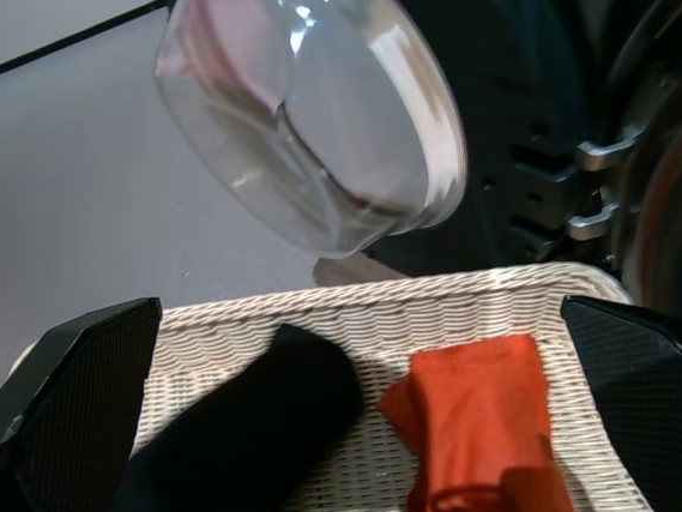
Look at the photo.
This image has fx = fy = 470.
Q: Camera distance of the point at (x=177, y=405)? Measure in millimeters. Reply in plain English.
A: In camera coordinates, the point at (x=177, y=405) has a depth of 351 millimeters.
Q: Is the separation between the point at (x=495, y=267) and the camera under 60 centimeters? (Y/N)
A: Y
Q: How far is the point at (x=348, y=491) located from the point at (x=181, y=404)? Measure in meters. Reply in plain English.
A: The actual distance between the point at (x=348, y=491) and the point at (x=181, y=404) is close to 0.14 meters.
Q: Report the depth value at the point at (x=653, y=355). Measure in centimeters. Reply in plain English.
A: In this image, the depth of the point at (x=653, y=355) is roughly 8 centimeters.
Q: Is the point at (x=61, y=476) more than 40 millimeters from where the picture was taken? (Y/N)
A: Y
